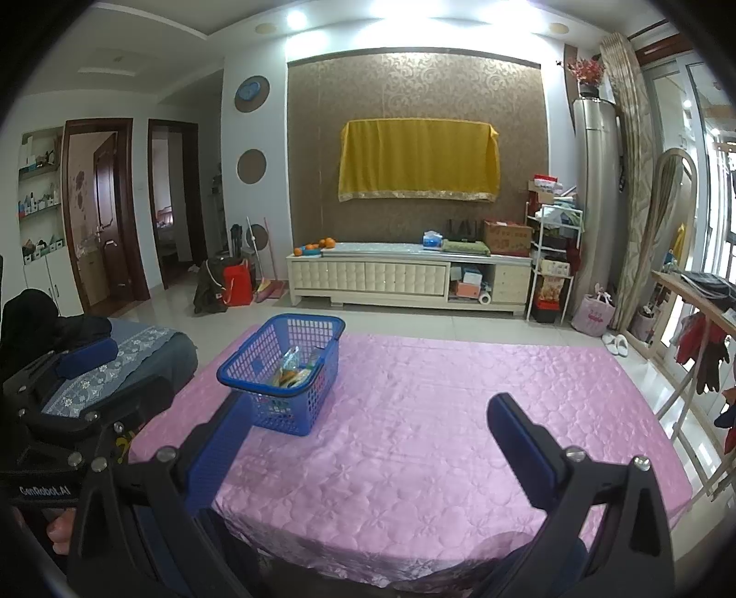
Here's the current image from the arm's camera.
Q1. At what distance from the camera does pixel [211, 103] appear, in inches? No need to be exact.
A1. about 94 in

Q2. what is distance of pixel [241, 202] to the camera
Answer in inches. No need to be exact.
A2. about 82 in

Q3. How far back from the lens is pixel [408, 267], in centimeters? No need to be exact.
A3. about 177 cm

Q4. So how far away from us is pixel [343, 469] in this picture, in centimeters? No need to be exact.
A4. about 38 cm

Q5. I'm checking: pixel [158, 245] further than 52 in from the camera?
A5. yes

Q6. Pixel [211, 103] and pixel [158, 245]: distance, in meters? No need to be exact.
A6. about 1.92 m

